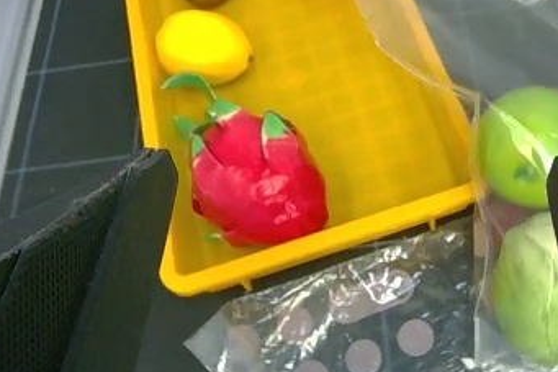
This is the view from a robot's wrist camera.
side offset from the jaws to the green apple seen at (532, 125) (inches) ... right 4
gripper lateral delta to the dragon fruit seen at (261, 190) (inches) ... left 3
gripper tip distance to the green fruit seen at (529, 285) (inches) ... 10
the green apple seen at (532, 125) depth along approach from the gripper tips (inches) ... 6
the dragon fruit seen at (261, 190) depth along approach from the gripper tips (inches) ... 6
